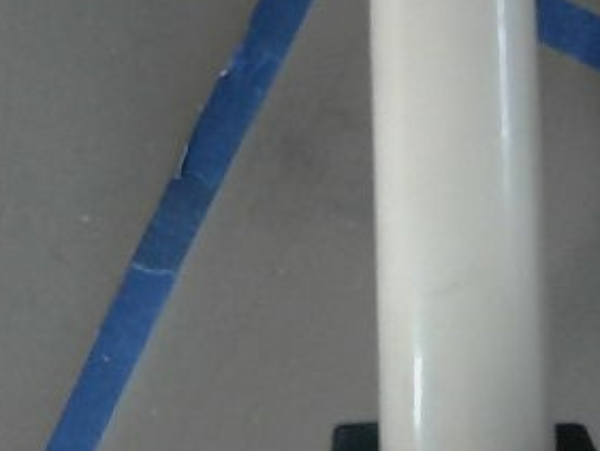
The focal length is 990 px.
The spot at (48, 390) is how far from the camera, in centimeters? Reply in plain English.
I'd estimate 23 cm.
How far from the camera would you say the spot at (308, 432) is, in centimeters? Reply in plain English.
Depth: 22 cm.
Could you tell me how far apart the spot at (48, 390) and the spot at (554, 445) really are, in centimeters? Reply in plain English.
Roughly 12 cm.
